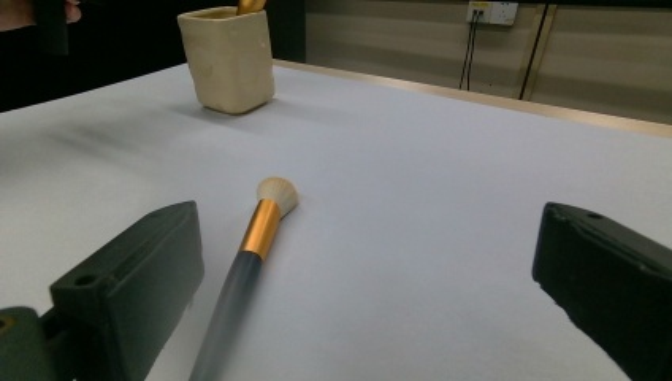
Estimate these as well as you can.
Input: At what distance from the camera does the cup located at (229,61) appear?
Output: 37.9 centimetres.
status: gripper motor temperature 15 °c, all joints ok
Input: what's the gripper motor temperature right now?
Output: 15 °c
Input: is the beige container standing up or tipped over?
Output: it's standing upright.
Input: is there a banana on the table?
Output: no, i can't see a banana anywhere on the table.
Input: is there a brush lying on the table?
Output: yes, there is
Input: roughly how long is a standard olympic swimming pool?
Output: an olympic swimming pool is 50 metres long.
